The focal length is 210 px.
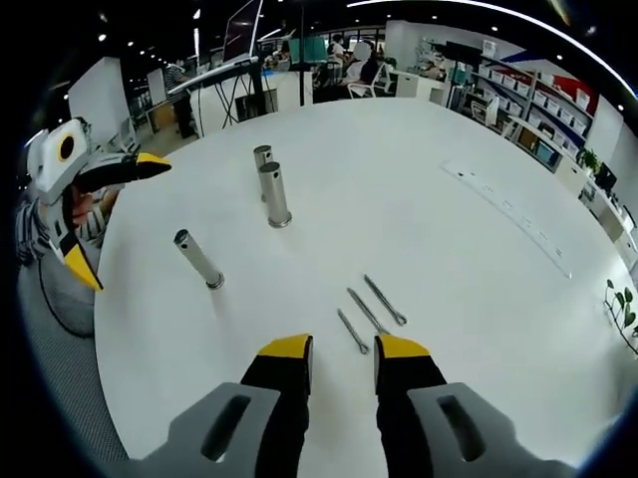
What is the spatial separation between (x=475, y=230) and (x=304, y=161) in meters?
0.252

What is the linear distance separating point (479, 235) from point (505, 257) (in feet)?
0.144

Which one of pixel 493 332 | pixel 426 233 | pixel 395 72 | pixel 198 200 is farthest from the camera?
pixel 395 72

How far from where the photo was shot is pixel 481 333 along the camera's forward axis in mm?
136

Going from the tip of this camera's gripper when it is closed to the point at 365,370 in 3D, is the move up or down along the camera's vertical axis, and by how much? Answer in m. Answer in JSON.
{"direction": "down", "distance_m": 0.027}

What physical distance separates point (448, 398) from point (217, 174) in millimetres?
359

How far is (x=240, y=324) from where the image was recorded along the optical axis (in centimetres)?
14.6

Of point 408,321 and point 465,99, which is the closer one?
point 408,321

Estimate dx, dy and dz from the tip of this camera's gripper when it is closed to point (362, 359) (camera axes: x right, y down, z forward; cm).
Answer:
(1.7, 2.0, 0.6)

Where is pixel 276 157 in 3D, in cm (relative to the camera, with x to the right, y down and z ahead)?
(-8.7, -13.7, 30.9)

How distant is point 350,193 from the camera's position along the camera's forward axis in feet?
0.809

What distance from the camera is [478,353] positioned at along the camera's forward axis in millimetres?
125

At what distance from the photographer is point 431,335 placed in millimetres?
140

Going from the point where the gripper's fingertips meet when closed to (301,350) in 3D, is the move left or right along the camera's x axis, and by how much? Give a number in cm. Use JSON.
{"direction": "left", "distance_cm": 1.8}

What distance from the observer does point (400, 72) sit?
2.413m

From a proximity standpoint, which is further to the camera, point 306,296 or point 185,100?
point 185,100

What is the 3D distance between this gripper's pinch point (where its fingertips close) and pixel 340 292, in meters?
0.047

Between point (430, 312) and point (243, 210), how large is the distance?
0.717 ft

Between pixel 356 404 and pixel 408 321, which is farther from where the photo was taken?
pixel 408 321

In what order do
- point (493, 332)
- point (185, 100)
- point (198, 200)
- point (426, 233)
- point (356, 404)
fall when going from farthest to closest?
point (185, 100), point (198, 200), point (426, 233), point (493, 332), point (356, 404)

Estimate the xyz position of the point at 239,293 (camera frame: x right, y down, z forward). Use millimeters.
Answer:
(-78, 42, 163)

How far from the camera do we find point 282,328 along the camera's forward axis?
146 millimetres

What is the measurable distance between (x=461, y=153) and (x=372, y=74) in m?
2.338

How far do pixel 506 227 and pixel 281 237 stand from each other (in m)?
0.293

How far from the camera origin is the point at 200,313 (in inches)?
5.84

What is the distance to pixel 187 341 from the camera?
5.17 inches

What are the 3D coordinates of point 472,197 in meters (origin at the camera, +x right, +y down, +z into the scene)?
(0.205, -0.067, 0.255)
